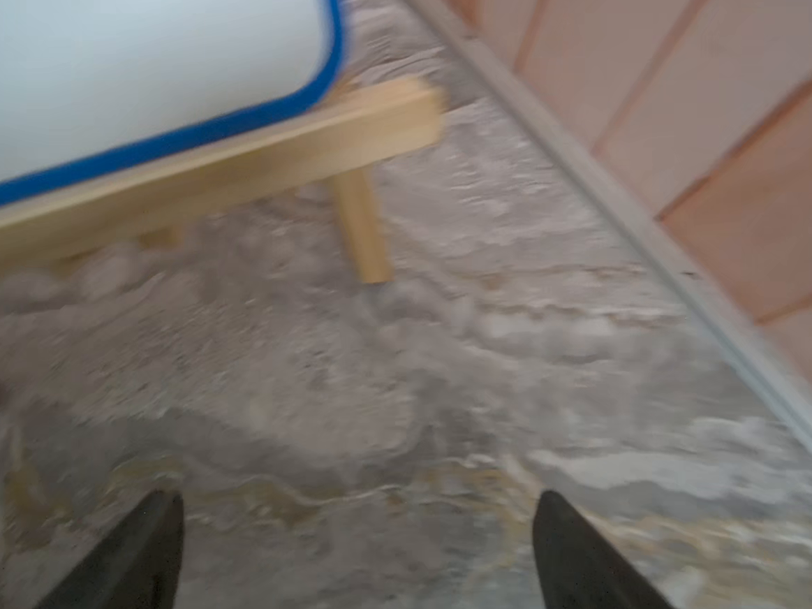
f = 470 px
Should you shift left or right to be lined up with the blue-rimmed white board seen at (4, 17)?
Left.
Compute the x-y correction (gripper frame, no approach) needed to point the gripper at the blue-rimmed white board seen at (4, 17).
Left by 8.3 cm, then up by 8.4 cm.
